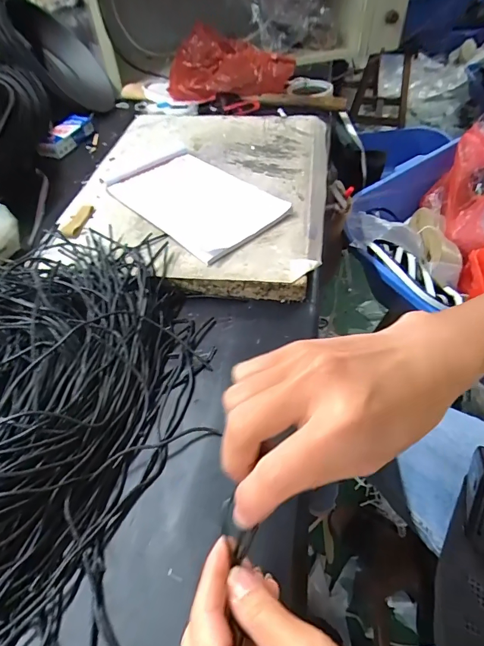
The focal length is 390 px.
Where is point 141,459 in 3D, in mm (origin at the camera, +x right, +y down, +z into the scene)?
(-79, 107, 307)

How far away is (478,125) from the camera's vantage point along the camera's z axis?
740 millimetres

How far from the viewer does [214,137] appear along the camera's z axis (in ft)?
1.939

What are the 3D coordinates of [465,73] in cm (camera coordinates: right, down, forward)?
(128.1, -143.1, 224.2)

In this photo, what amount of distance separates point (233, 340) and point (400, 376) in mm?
206

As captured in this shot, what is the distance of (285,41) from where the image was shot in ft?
2.981

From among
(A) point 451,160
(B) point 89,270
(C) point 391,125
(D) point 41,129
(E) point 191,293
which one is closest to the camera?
(B) point 89,270

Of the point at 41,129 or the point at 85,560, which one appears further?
the point at 41,129

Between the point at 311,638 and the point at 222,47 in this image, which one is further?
the point at 222,47

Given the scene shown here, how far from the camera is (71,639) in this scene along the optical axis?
22.9cm

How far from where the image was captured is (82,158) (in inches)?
24.63

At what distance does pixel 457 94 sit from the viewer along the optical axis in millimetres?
2250

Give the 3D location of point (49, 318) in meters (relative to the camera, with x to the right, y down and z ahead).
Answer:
(-0.160, -0.004, 0.326)

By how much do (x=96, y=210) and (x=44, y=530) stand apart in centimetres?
36.0

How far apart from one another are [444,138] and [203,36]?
169.9 centimetres

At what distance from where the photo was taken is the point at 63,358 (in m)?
0.313

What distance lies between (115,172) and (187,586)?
19.75 inches

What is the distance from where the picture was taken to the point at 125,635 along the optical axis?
8.99 inches

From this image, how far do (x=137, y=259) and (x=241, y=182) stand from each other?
0.639 ft

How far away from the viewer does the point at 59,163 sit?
632mm

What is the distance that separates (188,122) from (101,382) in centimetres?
50.4

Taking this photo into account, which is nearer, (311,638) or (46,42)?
(311,638)

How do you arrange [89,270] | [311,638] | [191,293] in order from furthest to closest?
1. [191,293]
2. [89,270]
3. [311,638]
